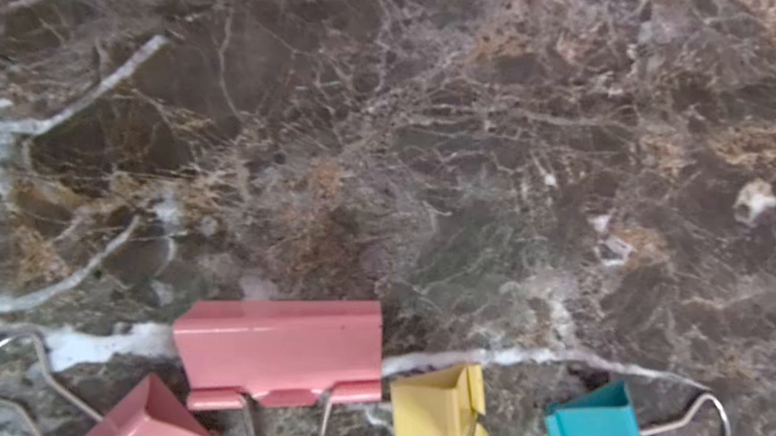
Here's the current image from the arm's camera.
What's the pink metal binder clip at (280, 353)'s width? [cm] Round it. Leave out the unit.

3

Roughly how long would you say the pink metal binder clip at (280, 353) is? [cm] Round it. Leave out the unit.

5

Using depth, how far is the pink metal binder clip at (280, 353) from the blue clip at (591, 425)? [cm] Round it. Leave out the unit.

9

